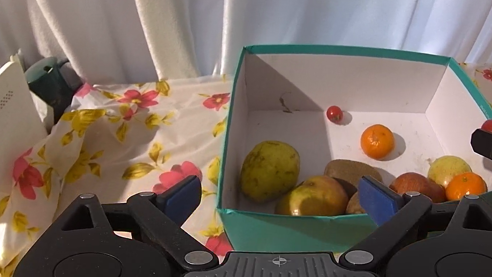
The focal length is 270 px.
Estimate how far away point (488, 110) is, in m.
0.251
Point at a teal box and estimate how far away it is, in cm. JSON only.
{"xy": [300, 227], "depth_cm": 18.4}
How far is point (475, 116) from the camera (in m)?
0.276
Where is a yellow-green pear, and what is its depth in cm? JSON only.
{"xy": [269, 171], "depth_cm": 25.9}
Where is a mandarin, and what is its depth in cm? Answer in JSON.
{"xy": [377, 142], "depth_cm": 31.3}
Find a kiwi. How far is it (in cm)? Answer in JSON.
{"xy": [350, 171], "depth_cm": 27.8}
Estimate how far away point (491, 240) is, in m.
0.054
